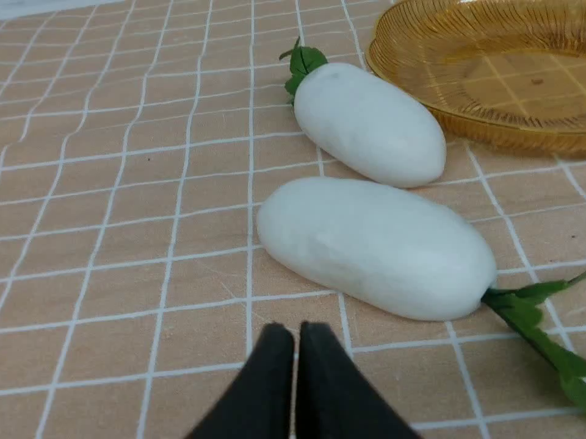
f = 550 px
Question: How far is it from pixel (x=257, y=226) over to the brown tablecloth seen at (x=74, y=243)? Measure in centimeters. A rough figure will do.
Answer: ~12 centimeters.

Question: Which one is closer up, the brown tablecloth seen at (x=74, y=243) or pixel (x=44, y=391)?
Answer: Pixel (x=44, y=391).

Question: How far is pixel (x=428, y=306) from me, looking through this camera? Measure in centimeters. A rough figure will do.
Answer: ~26 centimeters.

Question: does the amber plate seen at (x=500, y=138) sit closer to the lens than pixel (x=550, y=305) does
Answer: No.

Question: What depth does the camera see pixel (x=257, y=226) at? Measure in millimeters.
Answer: ~306 millimeters.

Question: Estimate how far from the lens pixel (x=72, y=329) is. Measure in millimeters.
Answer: ~291 millimeters.

